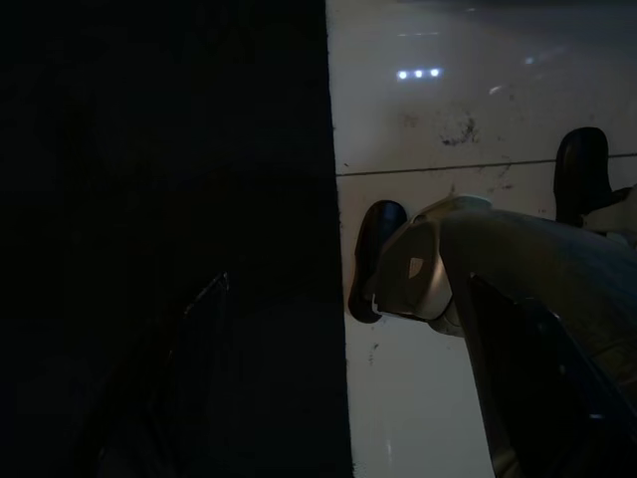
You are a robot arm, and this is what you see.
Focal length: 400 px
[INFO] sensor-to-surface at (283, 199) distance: 61.3 centimetres
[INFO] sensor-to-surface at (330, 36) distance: 57.9 centimetres
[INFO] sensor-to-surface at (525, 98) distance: 59.2 centimetres
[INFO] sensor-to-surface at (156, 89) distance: 58.6 centimetres
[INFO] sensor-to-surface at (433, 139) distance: 60.3 centimetres
